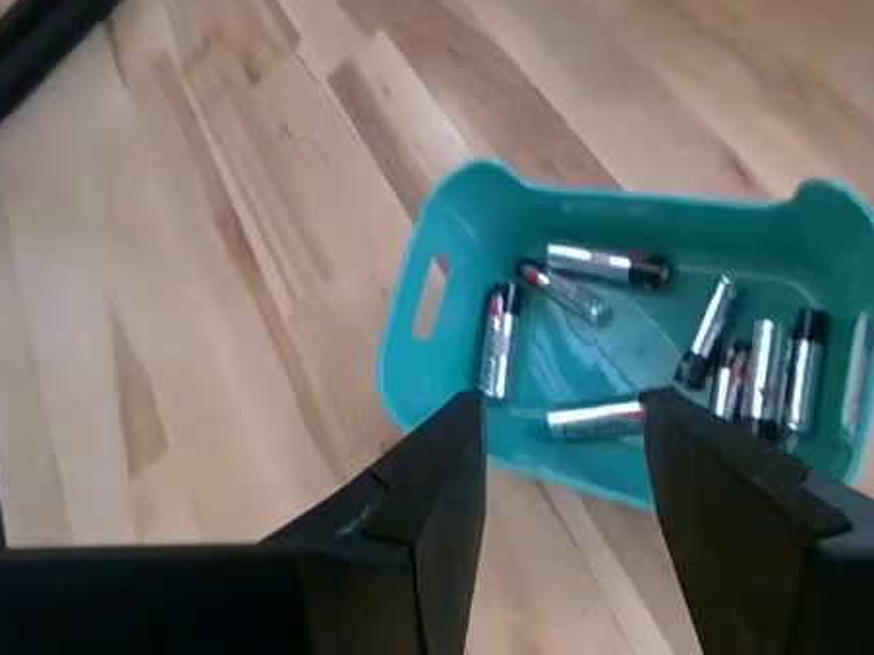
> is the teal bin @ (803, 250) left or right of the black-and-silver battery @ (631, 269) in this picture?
right
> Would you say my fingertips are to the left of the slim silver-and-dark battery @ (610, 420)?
yes
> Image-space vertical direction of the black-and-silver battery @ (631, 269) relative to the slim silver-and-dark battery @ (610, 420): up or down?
up
